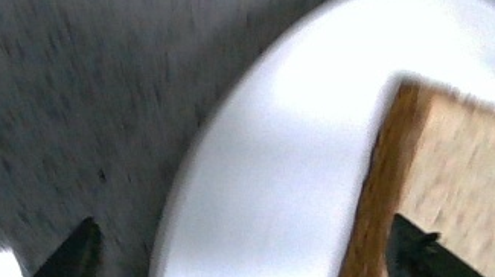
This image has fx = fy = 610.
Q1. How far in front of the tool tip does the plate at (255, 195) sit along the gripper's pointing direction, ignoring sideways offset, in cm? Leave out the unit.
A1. 5.5

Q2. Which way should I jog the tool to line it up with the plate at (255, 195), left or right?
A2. right

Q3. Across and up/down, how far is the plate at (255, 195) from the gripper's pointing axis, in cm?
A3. 1.0 right and 3.2 down

